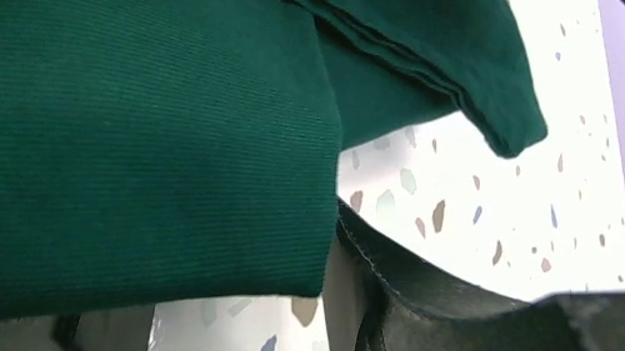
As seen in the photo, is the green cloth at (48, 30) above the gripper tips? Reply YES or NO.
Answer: YES
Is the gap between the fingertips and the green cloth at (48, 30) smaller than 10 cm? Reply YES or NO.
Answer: YES
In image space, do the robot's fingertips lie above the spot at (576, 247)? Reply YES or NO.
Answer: YES
